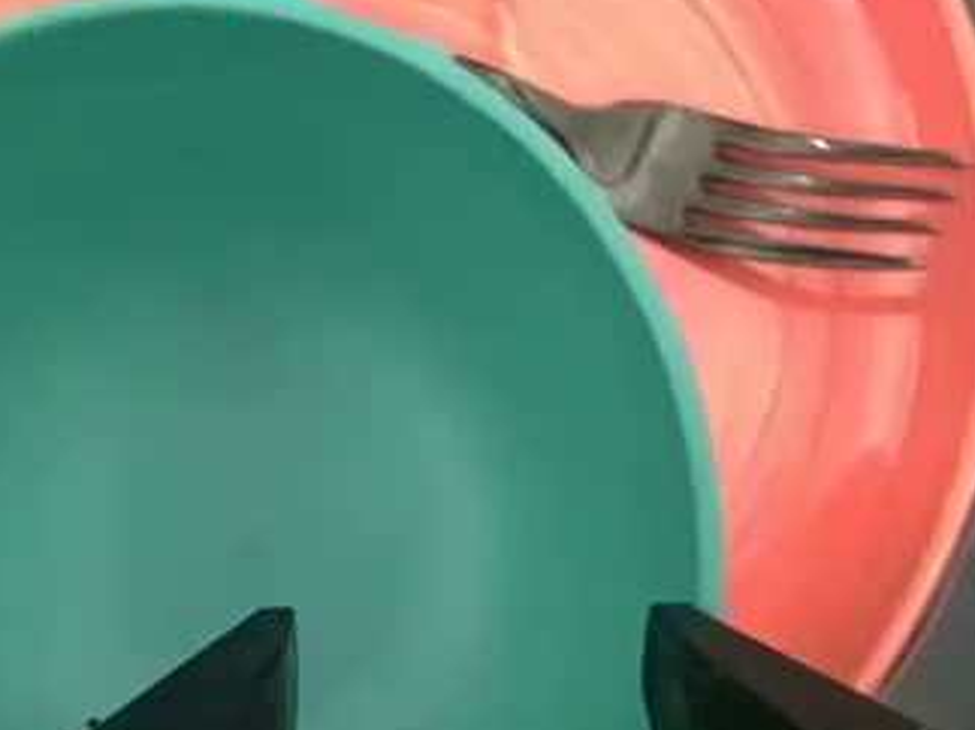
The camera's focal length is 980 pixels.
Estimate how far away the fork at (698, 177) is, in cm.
17.6
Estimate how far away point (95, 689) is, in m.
0.177
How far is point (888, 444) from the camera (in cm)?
16.4
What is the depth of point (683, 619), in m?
0.100
